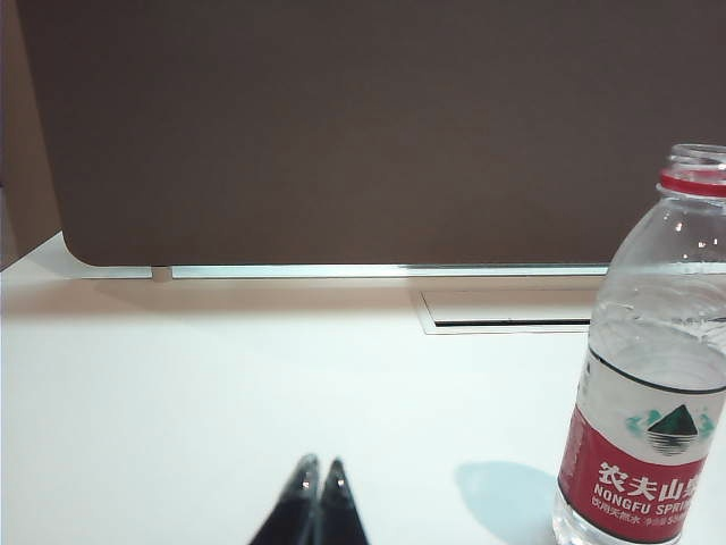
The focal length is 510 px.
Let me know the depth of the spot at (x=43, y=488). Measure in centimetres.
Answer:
33.0 centimetres from the camera.
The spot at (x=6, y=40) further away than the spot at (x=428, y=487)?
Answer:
Yes
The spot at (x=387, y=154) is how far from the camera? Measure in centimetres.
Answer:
Looks like 59.5 centimetres.
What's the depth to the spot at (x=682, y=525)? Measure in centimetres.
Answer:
It's about 26.2 centimetres away.
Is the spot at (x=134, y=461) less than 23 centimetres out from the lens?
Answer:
No
